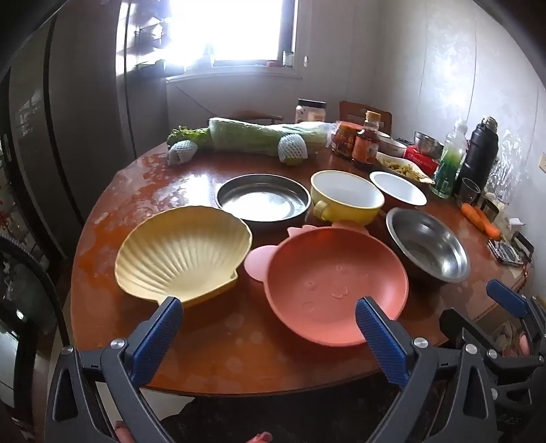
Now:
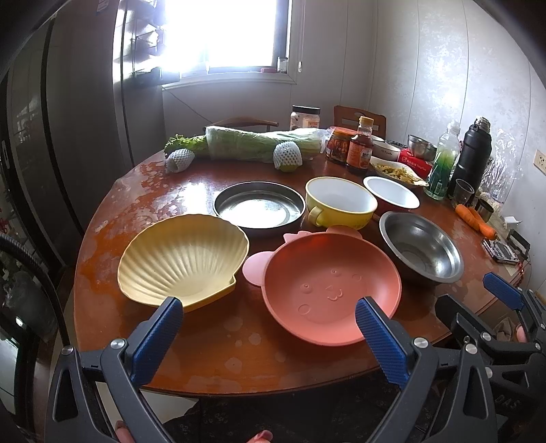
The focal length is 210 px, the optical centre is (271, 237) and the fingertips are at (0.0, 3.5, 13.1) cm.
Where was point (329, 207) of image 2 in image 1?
[335, 201]
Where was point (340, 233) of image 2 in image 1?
[346, 229]
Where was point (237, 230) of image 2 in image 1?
[240, 223]
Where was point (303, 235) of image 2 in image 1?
[308, 230]
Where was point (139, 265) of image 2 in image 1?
[138, 258]
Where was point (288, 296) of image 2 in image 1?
[292, 293]
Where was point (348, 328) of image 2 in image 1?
[352, 328]
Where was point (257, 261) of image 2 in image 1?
[260, 256]
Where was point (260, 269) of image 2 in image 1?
[263, 264]
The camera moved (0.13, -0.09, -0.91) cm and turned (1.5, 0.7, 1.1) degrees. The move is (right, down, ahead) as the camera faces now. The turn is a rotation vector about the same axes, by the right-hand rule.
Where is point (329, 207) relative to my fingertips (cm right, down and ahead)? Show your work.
Match in image 1: (335, 201)
Lens distortion: small
Without the rotation = (335, 201) rotated by (-1.5, -0.7, -1.1) degrees = (331, 206)
Disparity in x = 331 − 329 = 2 px, too small to triangulate
Depth ≈ 26.2 cm
Right of the camera ≈ 7.5 cm
Down from the camera ≈ -3.9 cm
From the fingertips = (right, down, depth) − fingertips = (7.5, -3.9, 26.2) − (0.0, 3.5, 13.1) = (7.5, -7.4, 13.1) cm
Would the fingertips close on that exact spot? no
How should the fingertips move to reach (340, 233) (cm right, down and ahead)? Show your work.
Match in image 1: (346, 229)
Lens distortion: small
Without the rotation = (346, 229) rotated by (-1.5, -0.7, -1.1) degrees = (343, 233)
Disparity in x = 343 − 340 = 3 px, too small to triangulate
Depth ≈ 25.0 cm
Right of the camera ≈ 8.5 cm
Down from the camera ≈ -0.5 cm
From the fingertips = (right, down, depth) − fingertips = (8.5, -0.5, 25.0) − (0.0, 3.5, 13.1) = (8.5, -4.0, 11.9) cm
Would the fingertips close on that exact spot? no
